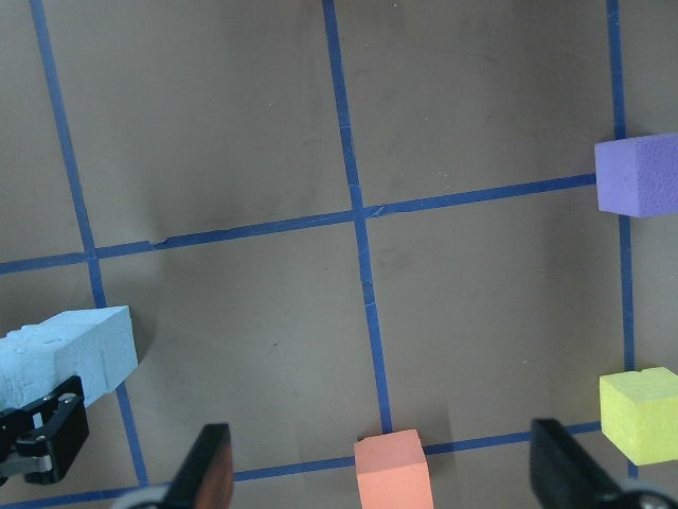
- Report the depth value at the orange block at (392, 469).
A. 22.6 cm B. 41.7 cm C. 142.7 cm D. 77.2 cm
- B
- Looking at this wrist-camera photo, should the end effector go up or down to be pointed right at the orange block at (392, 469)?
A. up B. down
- B
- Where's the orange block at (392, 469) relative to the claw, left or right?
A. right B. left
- A
